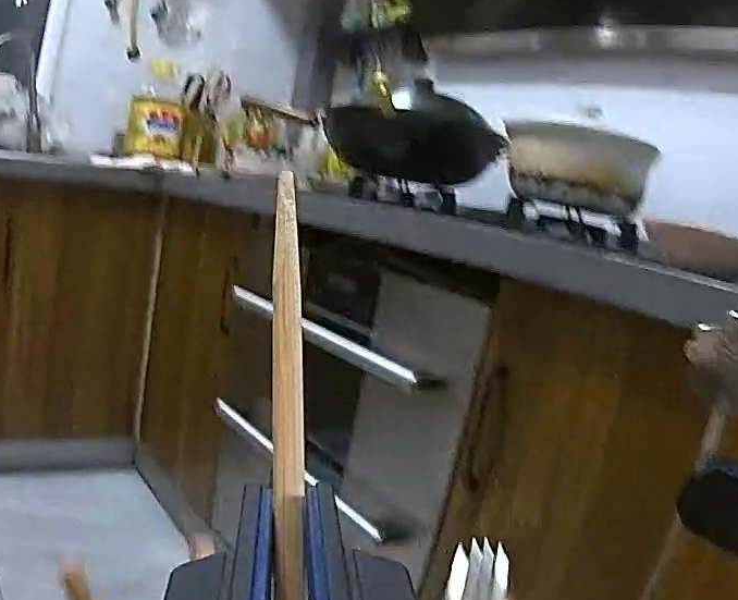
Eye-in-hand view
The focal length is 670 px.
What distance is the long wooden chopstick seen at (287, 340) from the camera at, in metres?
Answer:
0.158 metres.
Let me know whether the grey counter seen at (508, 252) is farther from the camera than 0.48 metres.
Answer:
Yes.
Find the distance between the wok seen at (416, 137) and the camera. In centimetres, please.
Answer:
116.2 centimetres.
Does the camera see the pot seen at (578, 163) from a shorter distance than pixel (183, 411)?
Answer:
Yes.
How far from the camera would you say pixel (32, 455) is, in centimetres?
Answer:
147.0 centimetres.
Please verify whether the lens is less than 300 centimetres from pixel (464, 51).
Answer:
Yes.
